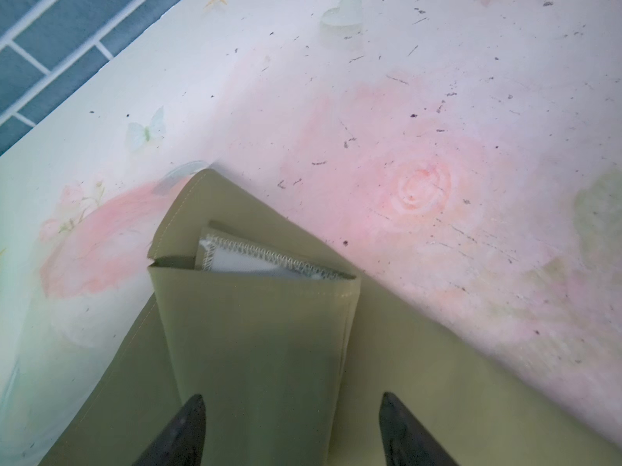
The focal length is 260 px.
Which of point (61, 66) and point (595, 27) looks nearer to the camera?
point (595, 27)

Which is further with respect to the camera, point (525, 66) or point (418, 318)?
point (525, 66)

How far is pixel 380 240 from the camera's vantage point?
0.544 ft

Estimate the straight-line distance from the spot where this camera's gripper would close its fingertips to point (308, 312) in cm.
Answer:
5.2

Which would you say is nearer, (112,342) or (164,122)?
(112,342)

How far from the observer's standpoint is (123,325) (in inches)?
7.19

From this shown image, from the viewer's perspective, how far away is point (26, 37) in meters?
0.236

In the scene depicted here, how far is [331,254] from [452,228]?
7.2cm

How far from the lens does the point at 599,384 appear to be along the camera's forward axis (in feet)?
0.424

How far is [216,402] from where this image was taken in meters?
0.141

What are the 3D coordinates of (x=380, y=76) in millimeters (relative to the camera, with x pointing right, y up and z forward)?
(49, 106, 198)

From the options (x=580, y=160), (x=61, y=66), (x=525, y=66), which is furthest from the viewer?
(x=61, y=66)

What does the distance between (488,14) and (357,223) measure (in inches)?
6.46

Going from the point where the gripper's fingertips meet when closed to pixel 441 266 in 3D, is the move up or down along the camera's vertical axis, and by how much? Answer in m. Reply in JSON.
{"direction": "up", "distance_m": 0.036}

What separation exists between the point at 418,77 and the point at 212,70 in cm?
17.3

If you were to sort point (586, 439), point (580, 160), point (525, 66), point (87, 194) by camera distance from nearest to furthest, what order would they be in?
point (586, 439) → point (580, 160) → point (525, 66) → point (87, 194)

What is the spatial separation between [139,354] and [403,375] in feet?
0.560

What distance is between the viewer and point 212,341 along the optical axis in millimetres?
148

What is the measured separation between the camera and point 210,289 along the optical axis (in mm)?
153

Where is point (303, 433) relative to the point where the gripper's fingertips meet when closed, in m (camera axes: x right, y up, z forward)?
(0.002, -0.044, 0.040)

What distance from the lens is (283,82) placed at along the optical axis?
215mm

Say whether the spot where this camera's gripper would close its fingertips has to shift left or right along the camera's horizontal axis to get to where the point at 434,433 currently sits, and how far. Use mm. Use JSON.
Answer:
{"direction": "right", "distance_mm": 68}

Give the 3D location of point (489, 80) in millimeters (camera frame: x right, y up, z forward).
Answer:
(114, 92, 182)

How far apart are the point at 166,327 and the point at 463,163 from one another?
207 mm

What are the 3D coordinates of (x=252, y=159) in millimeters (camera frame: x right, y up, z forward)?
(-45, 52, 200)

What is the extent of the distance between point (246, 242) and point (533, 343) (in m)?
0.163

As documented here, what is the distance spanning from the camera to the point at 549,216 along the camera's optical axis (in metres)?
0.153
